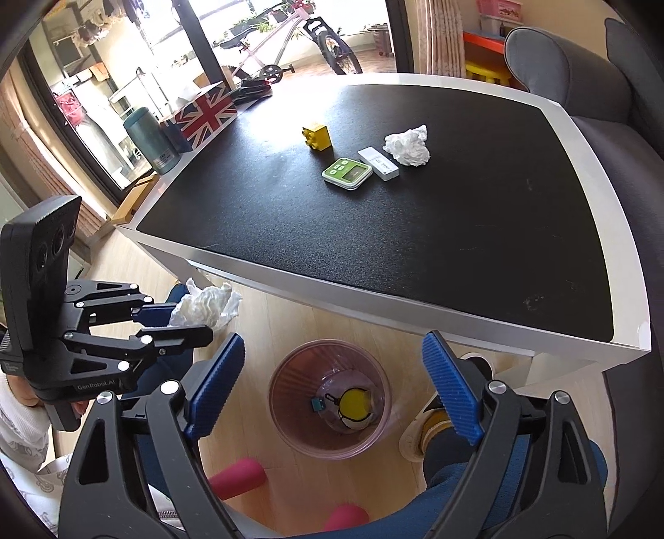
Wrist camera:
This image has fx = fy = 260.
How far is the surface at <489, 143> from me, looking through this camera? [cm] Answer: 25.5 cm
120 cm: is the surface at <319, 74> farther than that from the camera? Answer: Yes
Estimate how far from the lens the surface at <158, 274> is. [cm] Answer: 97.6 cm
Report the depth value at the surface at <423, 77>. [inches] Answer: 16.2 in
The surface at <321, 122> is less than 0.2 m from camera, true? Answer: No
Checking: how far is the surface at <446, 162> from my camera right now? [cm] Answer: 25.0 cm
